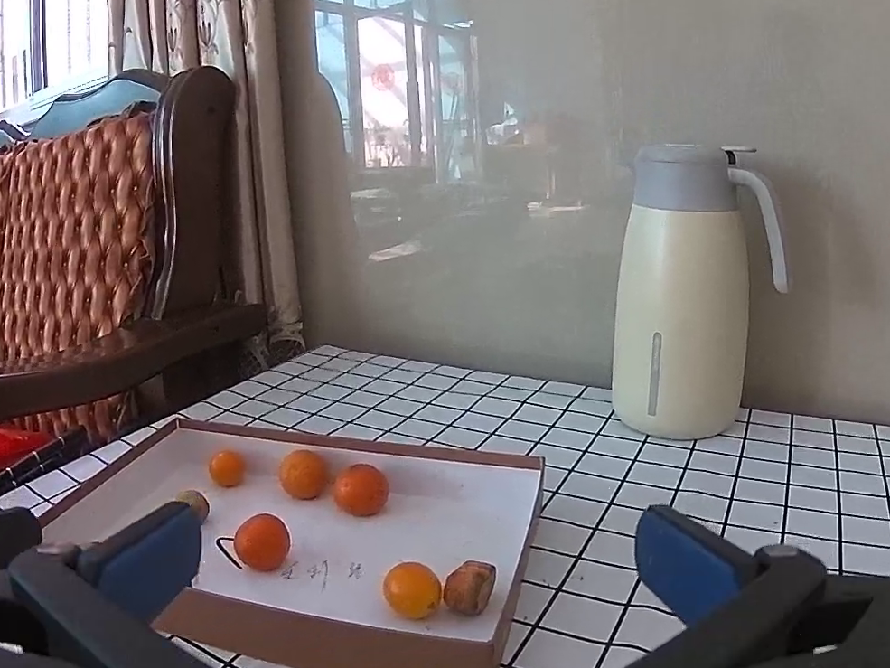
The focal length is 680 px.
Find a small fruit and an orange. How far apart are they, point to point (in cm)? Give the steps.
Small fruit: at (408, 588), depth ≈ 38.8 cm
Orange: at (358, 489), depth ≈ 50.2 cm
Gap in the image plane ≈ 5.5 cm
Depth gap = 50.2 − 38.8 = 11.4 cm
Straight-line distance = √(gap in the image plane² + depth gap²) = √(5.5² + 11.4²) = 12.7 cm
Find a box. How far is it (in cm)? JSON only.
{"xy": [338, 599], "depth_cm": 41.4}
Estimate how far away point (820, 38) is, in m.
0.545
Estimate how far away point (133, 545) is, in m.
0.103
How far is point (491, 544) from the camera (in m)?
0.467
